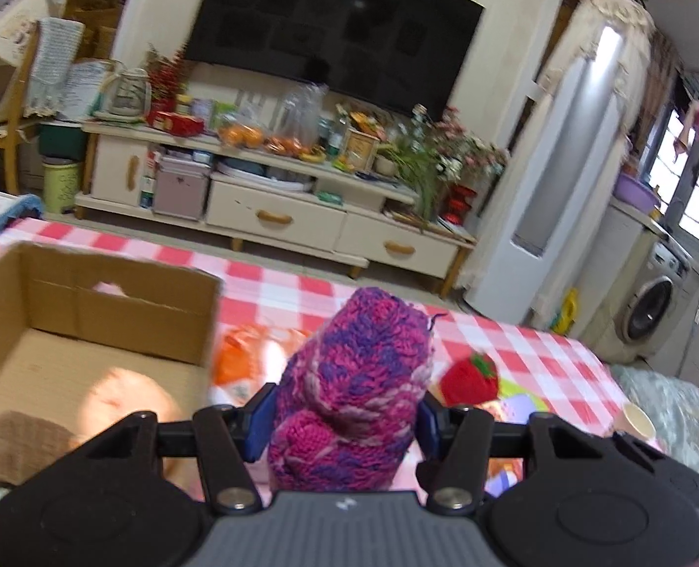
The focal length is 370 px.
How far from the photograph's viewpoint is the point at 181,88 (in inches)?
48.49

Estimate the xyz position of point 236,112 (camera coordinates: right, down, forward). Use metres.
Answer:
(-0.441, -0.681, 1.297)

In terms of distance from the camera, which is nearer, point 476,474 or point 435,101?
point 476,474

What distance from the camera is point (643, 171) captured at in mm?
1661

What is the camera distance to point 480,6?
118.6cm

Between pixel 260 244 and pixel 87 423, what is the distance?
130.4 cm

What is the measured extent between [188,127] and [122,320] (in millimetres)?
1074

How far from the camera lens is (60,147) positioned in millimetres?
1061

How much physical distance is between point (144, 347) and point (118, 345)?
0.026m

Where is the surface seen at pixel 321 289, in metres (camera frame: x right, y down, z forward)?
(-0.039, 0.008, 0.510)

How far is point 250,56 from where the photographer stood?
121.4 cm

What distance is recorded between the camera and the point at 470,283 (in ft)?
5.092

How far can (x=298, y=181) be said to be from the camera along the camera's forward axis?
1322 mm

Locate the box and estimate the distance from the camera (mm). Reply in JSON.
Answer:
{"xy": [126, 304], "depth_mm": 265}

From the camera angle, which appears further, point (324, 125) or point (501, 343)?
point (324, 125)

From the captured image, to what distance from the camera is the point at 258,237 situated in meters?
1.331

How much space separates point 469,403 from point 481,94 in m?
1.585
